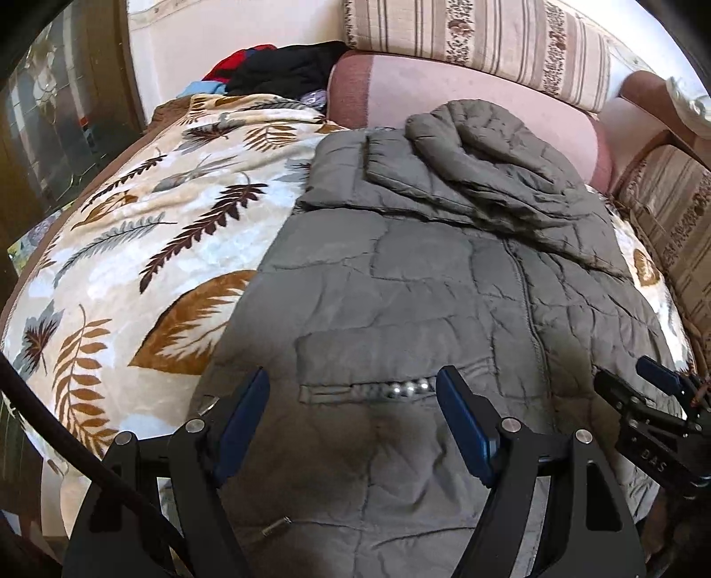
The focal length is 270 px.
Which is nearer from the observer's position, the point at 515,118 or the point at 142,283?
the point at 142,283

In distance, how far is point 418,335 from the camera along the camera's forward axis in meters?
0.191

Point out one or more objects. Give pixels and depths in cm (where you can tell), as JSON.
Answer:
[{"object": "leaf-patterned blanket", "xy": [147, 248], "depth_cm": 27.6}, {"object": "grey-green quilted hooded jacket", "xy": [422, 284], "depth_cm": 22.6}, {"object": "glass-fronted cabinet", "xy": [45, 133]}]

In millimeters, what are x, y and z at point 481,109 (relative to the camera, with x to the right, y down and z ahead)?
(181, -265, 288)

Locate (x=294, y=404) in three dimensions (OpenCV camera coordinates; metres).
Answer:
(-0.038, 0.069, 0.164)

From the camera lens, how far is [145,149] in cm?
46.3

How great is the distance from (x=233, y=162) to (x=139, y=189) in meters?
0.192

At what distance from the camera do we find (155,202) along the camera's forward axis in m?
0.322

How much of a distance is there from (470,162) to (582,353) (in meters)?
0.225

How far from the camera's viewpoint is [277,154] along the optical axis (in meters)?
0.406

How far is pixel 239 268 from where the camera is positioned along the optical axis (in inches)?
10.57

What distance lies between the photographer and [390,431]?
15.6cm

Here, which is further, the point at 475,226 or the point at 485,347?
the point at 475,226

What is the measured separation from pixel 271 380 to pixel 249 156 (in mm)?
418

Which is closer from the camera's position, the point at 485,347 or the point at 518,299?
the point at 485,347

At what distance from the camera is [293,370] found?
177 millimetres

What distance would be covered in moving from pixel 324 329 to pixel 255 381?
101 mm

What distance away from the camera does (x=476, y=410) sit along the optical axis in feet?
0.259
